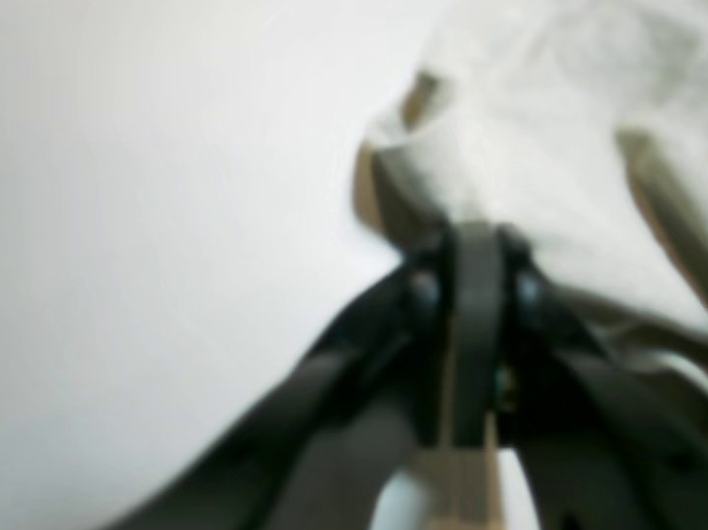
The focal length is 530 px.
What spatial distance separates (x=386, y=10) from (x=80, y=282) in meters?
0.10

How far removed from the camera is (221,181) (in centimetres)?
13.7

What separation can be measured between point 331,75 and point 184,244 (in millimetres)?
57

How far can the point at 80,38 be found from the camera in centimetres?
14.9

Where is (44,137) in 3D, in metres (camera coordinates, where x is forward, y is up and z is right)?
(0.141, 0.029, -0.070)

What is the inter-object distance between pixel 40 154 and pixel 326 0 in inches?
3.16

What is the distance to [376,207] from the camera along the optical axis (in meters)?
0.13

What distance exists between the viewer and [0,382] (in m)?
0.13

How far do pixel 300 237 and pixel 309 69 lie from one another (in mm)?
46

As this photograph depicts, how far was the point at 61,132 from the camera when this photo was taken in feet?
0.46

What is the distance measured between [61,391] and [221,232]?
4.7cm

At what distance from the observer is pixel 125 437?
122mm

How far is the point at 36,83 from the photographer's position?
145mm

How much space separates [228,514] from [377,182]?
0.10 metres

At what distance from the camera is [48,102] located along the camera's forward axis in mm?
144

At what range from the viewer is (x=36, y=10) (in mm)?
151

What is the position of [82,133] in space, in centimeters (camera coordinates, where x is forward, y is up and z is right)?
(14.1, 3.1, -6.2)

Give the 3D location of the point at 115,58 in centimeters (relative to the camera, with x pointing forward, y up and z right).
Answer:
(14.7, 5.1, -5.7)
